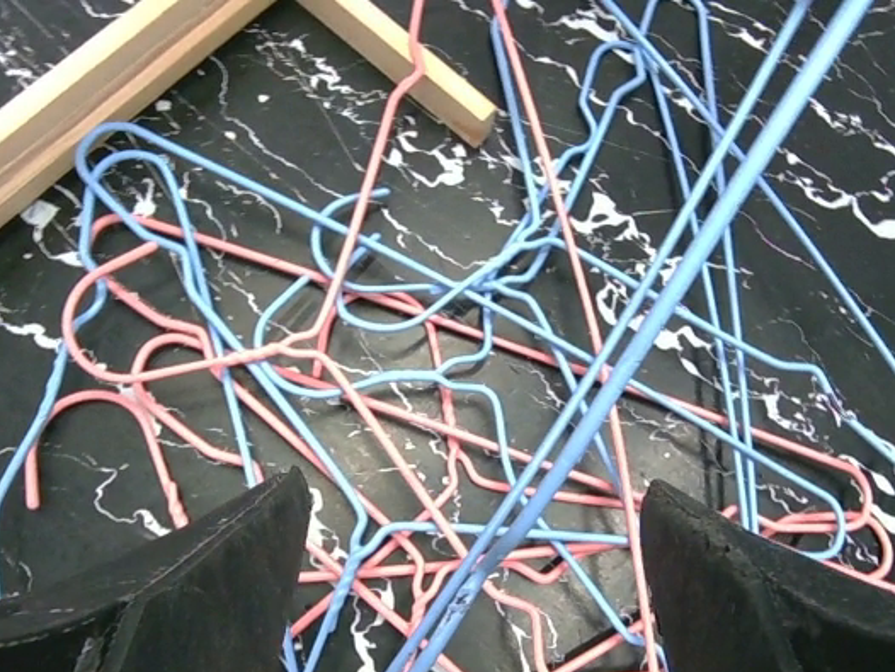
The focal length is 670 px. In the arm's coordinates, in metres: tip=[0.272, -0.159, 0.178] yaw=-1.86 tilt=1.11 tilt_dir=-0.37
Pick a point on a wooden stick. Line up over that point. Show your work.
Wooden stick: pixel (371, 33)
Spot straight below the gripper: (418, 530)
Offset right in the picture ≈ -0.032 m
Offset up in the picture ≈ 0.247 m
Picture right, in the arm's axes = (cos(yaw), sin(yaw)) = (cos(-1.86), sin(-1.86)) = (-0.285, -0.958)
Picture up, in the arm's axes = (-sin(yaw), cos(yaw)) = (0.958, -0.285)
Move = offset right × picture right + offset up × picture up = -0.032 × (-0.285, -0.958) + 0.247 × (0.958, -0.285) = (0.246, -0.040) m
Target = tip + move = (0.272, -0.159) + (0.246, -0.040) = (0.518, -0.199) m
Length of the move = √(0.246² + (-0.040)²) = 0.249 m
Lined up to begin with (within 0.02 m)? 0.249 ≥ 0.02, so no
